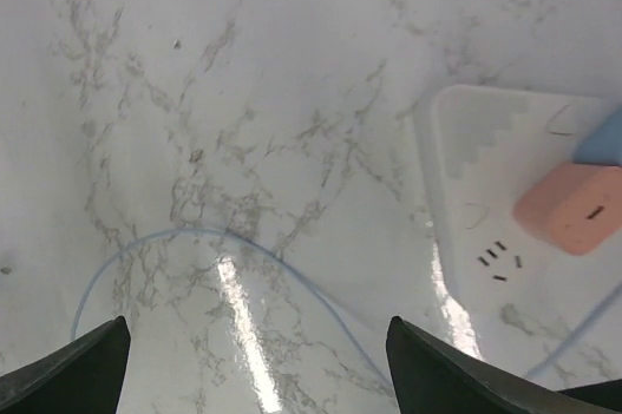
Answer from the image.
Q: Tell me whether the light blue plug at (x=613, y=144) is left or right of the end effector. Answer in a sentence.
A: For alignment with the light blue plug at (x=613, y=144), the direction of travel is right.
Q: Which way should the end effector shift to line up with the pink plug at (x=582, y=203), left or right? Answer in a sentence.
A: In the photo, the pink plug at (x=582, y=203) is found to the right of the gripper.
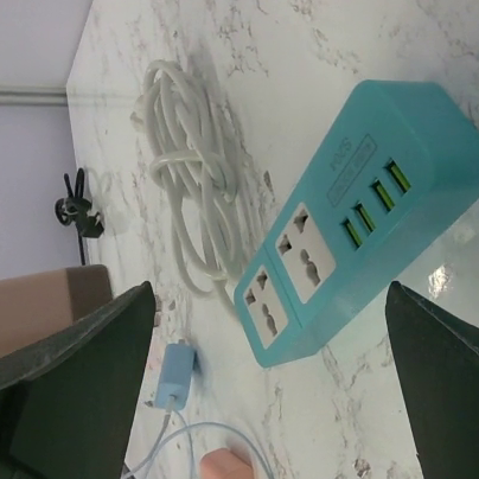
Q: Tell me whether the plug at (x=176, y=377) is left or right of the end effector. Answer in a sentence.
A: For alignment with the plug at (x=176, y=377), the direction of travel is left.
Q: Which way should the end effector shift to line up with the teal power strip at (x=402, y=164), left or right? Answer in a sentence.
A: In the photo, the teal power strip at (x=402, y=164) is found to the right of the gripper.
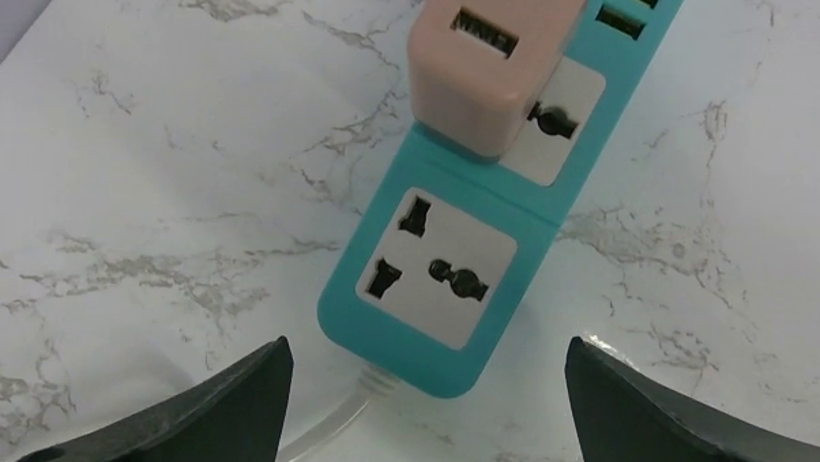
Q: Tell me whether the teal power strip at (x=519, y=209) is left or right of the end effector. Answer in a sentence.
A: For alignment with the teal power strip at (x=519, y=209), the direction of travel is right.
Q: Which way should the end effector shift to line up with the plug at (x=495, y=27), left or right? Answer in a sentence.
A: In the photo, the plug at (x=495, y=27) is found to the right of the gripper.
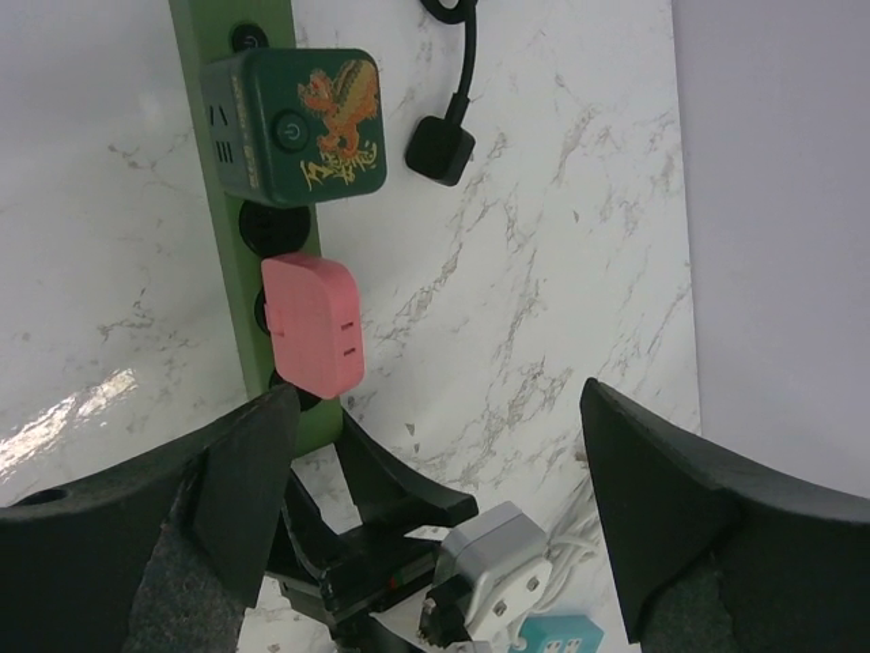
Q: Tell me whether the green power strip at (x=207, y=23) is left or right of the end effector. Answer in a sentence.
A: For alignment with the green power strip at (x=207, y=23), the direction of travel is left.
